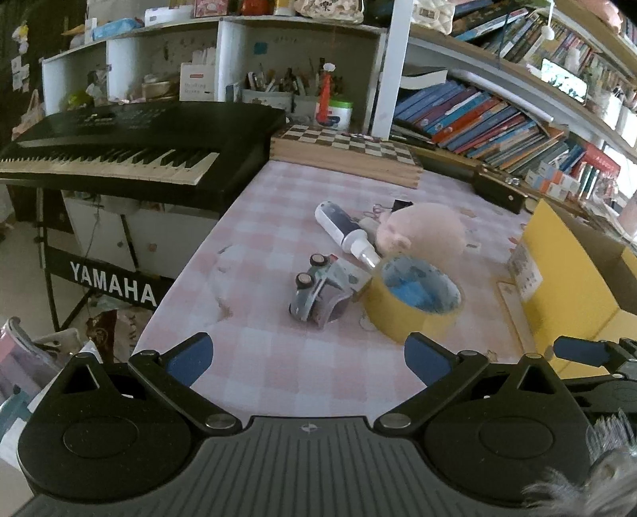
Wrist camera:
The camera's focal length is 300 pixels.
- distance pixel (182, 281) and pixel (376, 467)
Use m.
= 0.275
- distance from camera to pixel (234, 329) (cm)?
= 25.0
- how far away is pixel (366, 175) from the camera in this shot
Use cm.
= 53.3
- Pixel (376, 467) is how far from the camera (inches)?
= 1.8
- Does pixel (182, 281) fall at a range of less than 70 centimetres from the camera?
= yes
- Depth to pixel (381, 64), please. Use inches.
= 21.2
